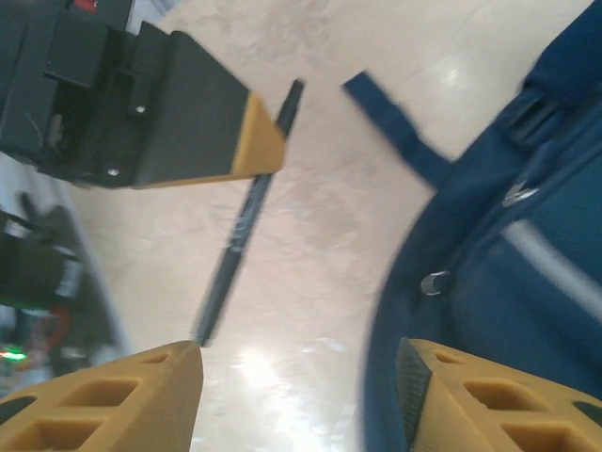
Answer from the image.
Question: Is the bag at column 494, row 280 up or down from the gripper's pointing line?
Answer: Down.

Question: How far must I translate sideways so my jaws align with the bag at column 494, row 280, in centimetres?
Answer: Right by 8.4 centimetres.

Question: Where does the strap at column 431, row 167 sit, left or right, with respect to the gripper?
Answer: Right.

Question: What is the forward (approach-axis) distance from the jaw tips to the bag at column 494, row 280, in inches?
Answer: About 2.6 inches.

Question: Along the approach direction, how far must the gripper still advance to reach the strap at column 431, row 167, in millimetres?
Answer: About 194 millimetres.

